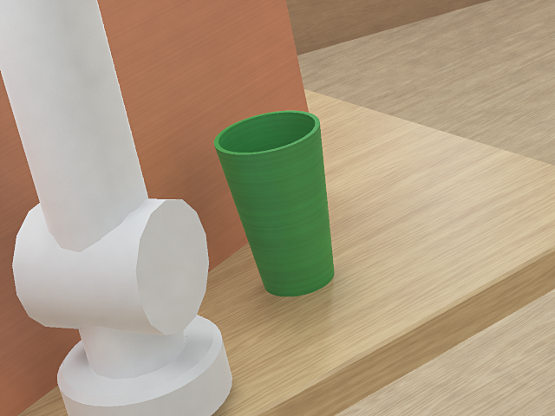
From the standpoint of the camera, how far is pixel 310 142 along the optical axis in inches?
29.83

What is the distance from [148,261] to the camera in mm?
642

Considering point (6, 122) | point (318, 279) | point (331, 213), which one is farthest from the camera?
point (331, 213)

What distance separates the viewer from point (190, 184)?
830mm

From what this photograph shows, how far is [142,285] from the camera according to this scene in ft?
2.09

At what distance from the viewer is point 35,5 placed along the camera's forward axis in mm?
594

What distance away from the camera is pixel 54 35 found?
60.2 centimetres

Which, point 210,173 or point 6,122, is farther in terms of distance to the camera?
point 210,173

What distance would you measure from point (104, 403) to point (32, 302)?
67 mm

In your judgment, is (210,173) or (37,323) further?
(210,173)

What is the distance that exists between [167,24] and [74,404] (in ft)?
0.84

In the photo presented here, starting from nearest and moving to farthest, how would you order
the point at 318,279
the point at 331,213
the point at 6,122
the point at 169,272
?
the point at 169,272 → the point at 6,122 → the point at 318,279 → the point at 331,213

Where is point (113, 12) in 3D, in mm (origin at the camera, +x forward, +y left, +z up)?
(758, 101, 120)

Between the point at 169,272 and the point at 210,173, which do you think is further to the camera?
the point at 210,173

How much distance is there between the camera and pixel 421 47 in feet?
11.41

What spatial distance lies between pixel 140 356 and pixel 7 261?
0.10 m

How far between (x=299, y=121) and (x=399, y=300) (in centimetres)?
13.2

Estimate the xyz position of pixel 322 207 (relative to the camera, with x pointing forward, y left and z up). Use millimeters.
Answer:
(783, -28, 0)

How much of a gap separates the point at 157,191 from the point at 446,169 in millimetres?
240

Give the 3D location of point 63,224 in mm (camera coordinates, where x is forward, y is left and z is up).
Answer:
(646, 112, -8)

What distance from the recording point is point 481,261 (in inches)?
31.16

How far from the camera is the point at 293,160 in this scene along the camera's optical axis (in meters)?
0.75

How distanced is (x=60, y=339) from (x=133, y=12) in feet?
0.68
